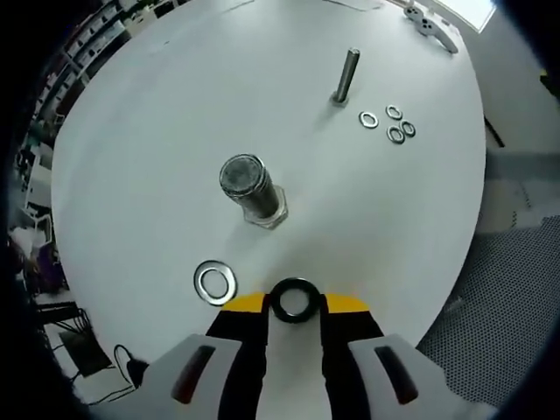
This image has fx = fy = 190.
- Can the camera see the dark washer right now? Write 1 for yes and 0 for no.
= 1
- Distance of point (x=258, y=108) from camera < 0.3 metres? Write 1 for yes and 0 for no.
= 1
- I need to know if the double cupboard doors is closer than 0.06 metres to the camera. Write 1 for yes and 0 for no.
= Double cupboard doors not found
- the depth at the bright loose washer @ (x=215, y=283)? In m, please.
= 0.123
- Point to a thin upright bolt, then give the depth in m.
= (x=344, y=76), 0.111 metres
